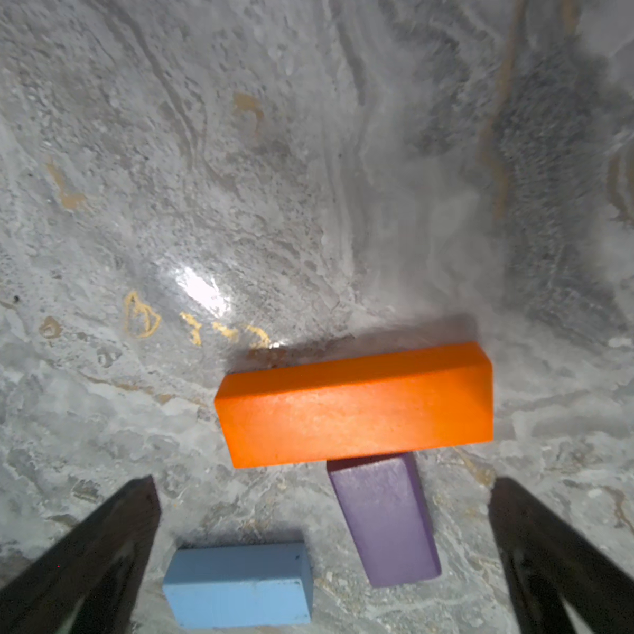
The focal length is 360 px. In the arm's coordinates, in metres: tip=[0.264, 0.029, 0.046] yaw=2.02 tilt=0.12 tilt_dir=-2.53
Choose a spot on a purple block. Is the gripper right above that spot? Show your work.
Purple block: at (383, 521)
Spot straight below the gripper: (324, 431)
Offset right in the picture ≈ 0.022 m
Offset up in the picture ≈ -0.039 m
Picture right, in the arm's axes = (cos(yaw), sin(yaw)) = (cos(2.02), sin(2.02)) = (-0.434, 0.901)
Picture up, in the arm's axes = (-sin(yaw), cos(yaw)) = (-0.901, -0.434)
Move = offset right × picture right + offset up × picture up = 0.022 × (-0.434, 0.901) + (-0.039) × (-0.901, -0.434) = (0.026, 0.037) m
New position = tip + move = (0.264, 0.029) + (0.026, 0.037) = (0.290, 0.066) m
Distance to move = √(0.026² + 0.037²) = 0.045 m
Lined up (within 0.02 m)? 0.045 ≥ 0.02, so no
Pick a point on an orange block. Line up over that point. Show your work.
Orange block: at (353, 403)
Spot straight below the gripper: (324, 431)
Offset right in the picture ≈ 0.010 m
Offset up in the picture ≈ 0.011 m
Picture right, in the arm's axes = (cos(yaw), sin(yaw)) = (cos(2.02), sin(2.02)) = (-0.434, 0.901)
Picture up, in the arm's axes = (-sin(yaw), cos(yaw)) = (-0.901, -0.434)
Move = offset right × picture right + offset up × picture up = 0.010 × (-0.434, 0.901) + 0.011 × (-0.901, -0.434) = (-0.014, 0.004) m
New position = tip + move = (0.264, 0.029) + (-0.014, 0.004) = (0.250, 0.033) m
Distance to move = √((-0.014)² + 0.004²) = 0.015 m
Lined up already (within 0.02 m)? 0.015 < 0.02, so yes
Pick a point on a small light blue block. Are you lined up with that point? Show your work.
Small light blue block: at (237, 585)
Spot straight below the gripper: (324, 431)
Offset right in the picture ≈ -0.037 m
Offset up in the picture ≈ -0.079 m
Picture right, in the arm's axes = (cos(yaw), sin(yaw)) = (cos(2.02), sin(2.02)) = (-0.434, 0.901)
Picture up, in the arm's axes = (-sin(yaw), cos(yaw)) = (-0.901, -0.434)
Move = offset right × picture right + offset up × picture up = -0.037 × (-0.434, 0.901) + (-0.079) × (-0.901, -0.434) = (0.087, 0.001) m
New position = tip + move = (0.264, 0.029) + (0.087, 0.001) = (0.351, 0.030) m
Distance to move = √(0.087² + 0.001²) = 0.087 m
Lined up (within 0.02 m)? 0.087 ≥ 0.02, so no
